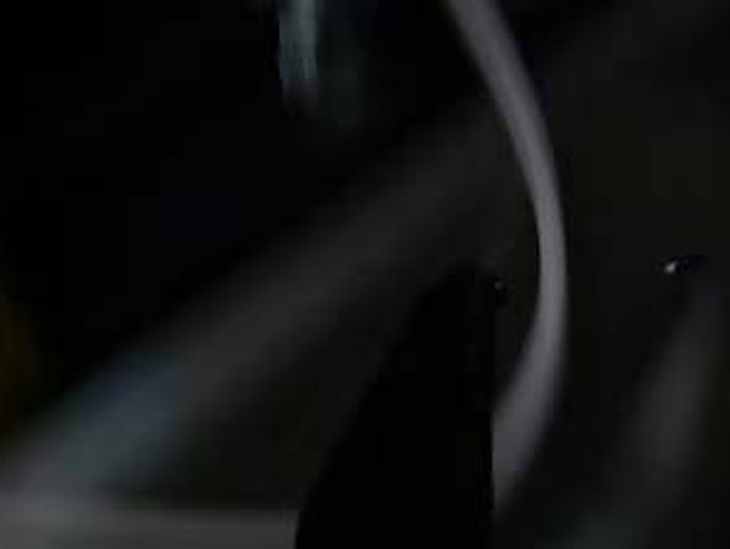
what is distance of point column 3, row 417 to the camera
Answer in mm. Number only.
372
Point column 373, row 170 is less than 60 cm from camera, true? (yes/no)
yes
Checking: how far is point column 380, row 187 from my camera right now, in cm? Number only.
39.4
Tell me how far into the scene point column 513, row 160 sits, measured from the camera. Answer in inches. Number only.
15.7
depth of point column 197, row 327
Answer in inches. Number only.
14.8
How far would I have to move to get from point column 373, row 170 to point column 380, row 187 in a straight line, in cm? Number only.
1.0
